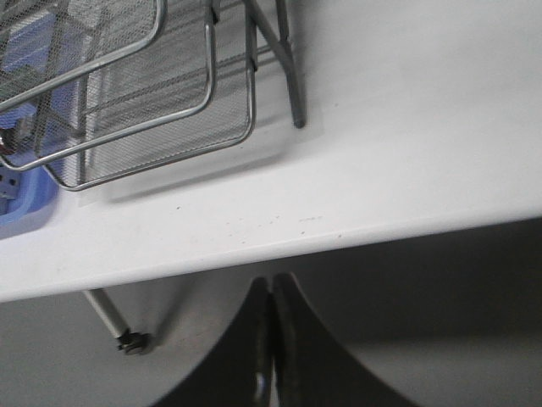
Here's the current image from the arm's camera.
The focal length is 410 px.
> Please report the distance between the lens and point (121,269).
About 43.1 cm
> Point (378,161) — depth?
About 32.8 cm
> Let me know the depth of point (89,371).
About 130.3 cm
> Compared with point (387,333), is point (242,145) closer to the camera?
Yes
> What distance separates point (185,389) from the camera?
About 6.5 cm
> 56 cm — is point (325,194) closer than that to the camera?
Yes
